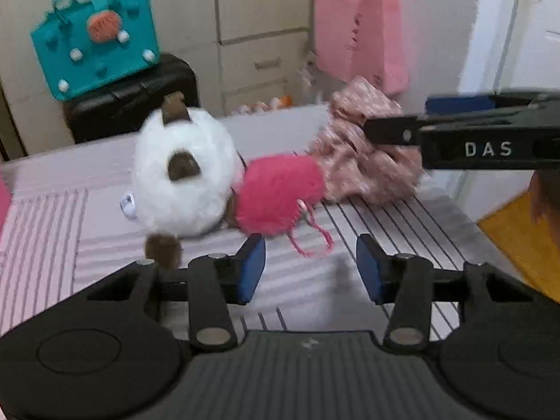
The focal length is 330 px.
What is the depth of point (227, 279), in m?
0.103
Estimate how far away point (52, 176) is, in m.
0.237
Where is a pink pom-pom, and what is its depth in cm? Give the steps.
Position in the image: (278, 196)
Endpoints: (235, 195), (324, 195)
Apparent span = 324 - 235 = 89 px
True span ~ 5.7 cm
Depth = focal length * true span / apparent span = 330 * 5.7 / 89 = 21.1 cm
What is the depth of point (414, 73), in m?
0.775
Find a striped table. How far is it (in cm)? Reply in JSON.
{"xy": [40, 227], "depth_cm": 19.0}
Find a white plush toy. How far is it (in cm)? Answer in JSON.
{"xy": [186, 174], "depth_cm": 17.1}
